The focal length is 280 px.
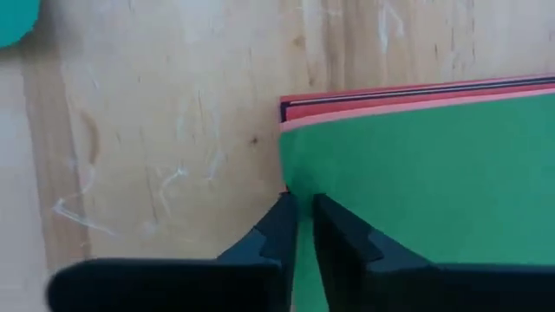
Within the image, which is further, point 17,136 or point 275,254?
point 17,136

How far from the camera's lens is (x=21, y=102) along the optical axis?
9.5 cm

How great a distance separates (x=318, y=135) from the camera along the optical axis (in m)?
0.104

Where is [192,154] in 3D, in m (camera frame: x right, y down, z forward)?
(-0.032, -0.002, 0.103)

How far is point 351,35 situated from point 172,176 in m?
0.085

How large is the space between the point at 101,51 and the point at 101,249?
0.071 meters

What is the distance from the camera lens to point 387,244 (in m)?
0.066

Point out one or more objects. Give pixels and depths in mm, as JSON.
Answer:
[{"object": "top green sheet", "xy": [434, 174], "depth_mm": 110}]

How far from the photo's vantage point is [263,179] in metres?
0.107

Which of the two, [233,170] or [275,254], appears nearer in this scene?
[275,254]

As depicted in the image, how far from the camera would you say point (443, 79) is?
0.365ft

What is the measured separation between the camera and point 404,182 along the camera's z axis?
109 mm

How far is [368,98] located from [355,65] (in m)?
0.013

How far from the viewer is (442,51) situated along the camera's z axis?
110 mm

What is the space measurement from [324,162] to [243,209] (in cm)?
3.6

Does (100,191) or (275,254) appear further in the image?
(100,191)

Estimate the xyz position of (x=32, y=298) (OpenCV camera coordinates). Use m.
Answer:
(-0.090, 0.051, 0.102)

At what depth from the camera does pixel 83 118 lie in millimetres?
98
